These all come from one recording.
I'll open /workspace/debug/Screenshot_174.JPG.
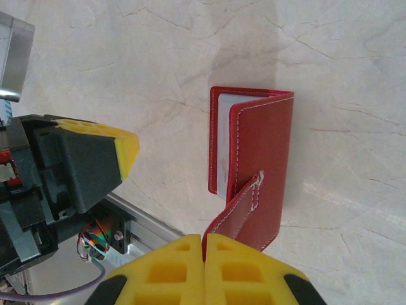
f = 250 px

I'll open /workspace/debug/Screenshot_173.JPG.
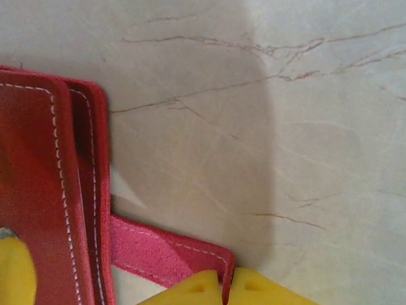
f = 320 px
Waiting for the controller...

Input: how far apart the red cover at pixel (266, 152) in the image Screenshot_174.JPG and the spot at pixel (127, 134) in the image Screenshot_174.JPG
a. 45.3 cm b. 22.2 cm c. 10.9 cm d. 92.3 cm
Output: c
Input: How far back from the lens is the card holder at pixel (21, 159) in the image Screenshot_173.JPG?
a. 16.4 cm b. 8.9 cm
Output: b
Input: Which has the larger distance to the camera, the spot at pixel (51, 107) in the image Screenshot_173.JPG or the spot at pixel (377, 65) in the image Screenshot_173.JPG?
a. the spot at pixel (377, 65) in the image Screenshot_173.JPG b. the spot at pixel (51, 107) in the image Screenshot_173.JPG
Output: b
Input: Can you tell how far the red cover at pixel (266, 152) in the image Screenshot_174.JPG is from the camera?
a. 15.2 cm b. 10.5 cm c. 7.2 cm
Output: a
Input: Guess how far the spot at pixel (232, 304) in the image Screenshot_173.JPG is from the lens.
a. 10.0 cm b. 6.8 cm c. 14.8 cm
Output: b
